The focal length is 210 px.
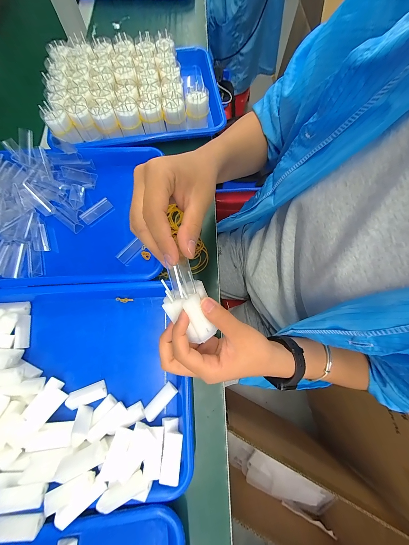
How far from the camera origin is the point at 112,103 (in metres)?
0.354

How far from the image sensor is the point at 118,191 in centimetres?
39.3

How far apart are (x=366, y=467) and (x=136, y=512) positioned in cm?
68.6

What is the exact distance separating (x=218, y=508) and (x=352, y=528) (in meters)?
0.750

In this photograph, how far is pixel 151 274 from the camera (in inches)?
11.93

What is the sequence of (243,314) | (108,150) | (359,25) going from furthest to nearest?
(243,314) > (108,150) > (359,25)

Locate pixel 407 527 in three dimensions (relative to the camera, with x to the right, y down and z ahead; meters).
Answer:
(0.445, 0.560, 0.457)

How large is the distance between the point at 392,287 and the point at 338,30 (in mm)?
237

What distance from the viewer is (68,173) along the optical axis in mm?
365

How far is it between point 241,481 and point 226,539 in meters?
0.626

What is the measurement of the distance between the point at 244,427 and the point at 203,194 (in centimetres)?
61.1

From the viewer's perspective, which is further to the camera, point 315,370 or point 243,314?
point 243,314

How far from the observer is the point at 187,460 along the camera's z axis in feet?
0.782

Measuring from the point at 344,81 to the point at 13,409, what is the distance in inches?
18.39

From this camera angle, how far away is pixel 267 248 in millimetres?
384

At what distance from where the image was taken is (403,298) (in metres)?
0.170

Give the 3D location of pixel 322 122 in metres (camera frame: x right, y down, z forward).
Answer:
(0.114, -0.145, 0.202)

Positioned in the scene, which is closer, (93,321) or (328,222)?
(328,222)

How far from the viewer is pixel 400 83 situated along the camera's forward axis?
0.148 m

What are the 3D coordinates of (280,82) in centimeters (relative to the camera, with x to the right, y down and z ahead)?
(10.0, -24.9, 27.4)

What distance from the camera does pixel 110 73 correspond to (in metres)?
0.376

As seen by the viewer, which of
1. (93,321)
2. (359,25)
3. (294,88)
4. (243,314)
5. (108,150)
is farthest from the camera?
(243,314)

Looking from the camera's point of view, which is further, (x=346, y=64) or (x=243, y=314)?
(x=243, y=314)
